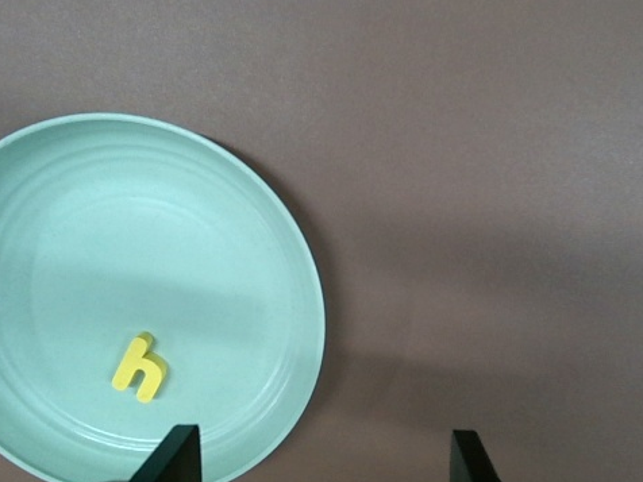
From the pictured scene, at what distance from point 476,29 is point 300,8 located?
0.086 metres

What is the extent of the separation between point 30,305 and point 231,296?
0.108 meters

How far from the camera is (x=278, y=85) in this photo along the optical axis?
0.266m

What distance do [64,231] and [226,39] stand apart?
128 mm

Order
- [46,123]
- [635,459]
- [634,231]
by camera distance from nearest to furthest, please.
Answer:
[46,123] → [634,231] → [635,459]

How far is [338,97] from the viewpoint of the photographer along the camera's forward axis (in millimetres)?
265

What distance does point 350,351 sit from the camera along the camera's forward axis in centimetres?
28.6

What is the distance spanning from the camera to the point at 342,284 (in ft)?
0.918

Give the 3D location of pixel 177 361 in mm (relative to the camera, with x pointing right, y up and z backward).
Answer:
(-78, -66, -287)

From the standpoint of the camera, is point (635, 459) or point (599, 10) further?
point (635, 459)

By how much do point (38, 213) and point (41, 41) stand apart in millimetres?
85

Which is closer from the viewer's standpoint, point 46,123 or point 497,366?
point 46,123

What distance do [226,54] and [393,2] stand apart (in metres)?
0.086

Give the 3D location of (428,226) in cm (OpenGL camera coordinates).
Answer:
(5.7, 0.8, -27.3)

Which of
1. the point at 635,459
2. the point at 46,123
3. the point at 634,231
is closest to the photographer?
the point at 46,123

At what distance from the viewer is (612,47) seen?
0.254 m

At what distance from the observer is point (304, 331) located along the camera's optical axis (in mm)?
267

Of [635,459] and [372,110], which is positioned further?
[635,459]

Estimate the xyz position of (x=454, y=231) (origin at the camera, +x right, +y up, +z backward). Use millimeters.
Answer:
(70, 5, -273)

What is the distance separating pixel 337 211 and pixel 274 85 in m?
0.070

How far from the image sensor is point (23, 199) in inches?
10.78

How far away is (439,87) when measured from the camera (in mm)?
262

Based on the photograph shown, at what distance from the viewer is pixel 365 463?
11.69 inches
